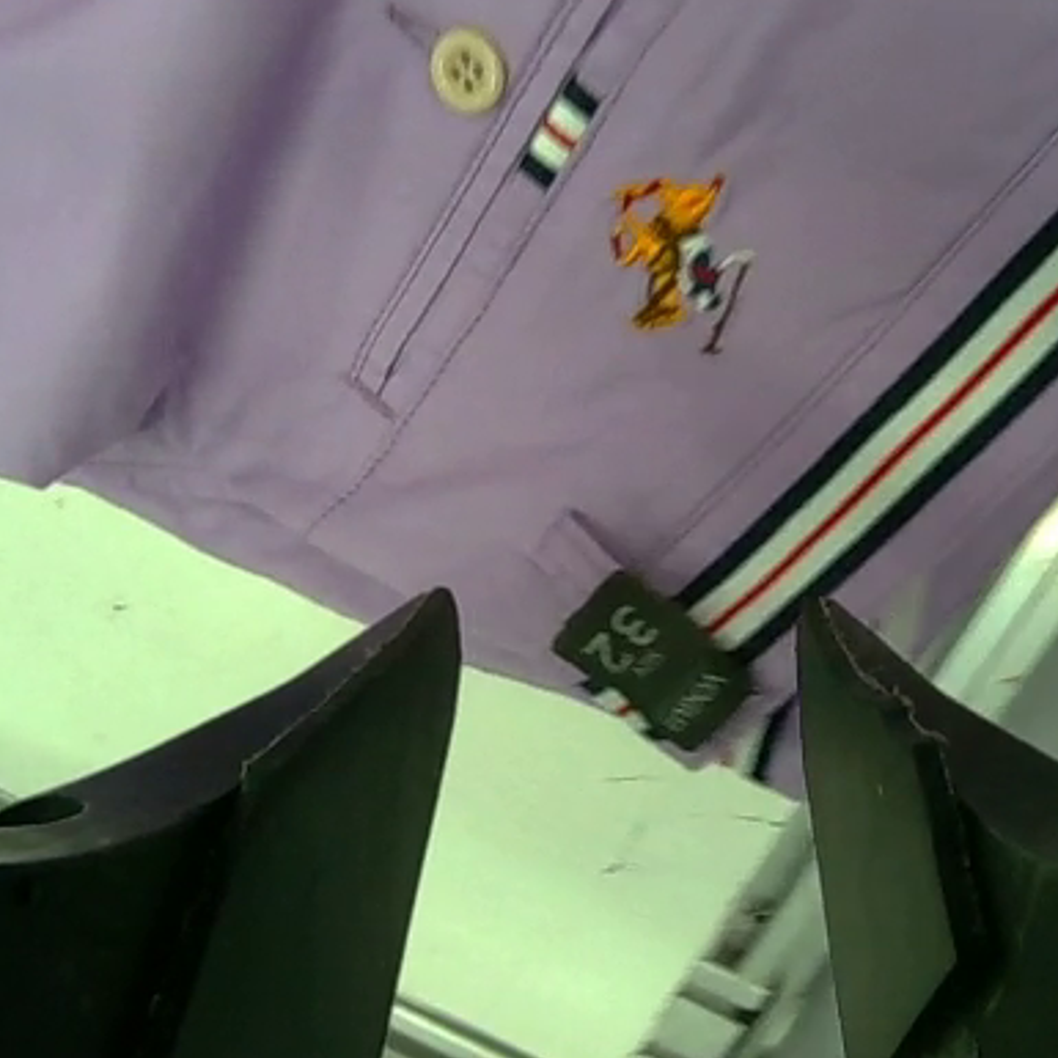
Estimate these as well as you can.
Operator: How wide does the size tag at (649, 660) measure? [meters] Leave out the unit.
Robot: 0.020
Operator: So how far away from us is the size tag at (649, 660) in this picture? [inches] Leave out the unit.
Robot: 8.0
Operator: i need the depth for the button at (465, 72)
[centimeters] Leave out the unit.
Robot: 20.4
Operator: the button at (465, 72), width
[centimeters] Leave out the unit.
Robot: 1.6
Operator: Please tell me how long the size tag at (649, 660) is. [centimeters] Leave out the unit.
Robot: 3.7
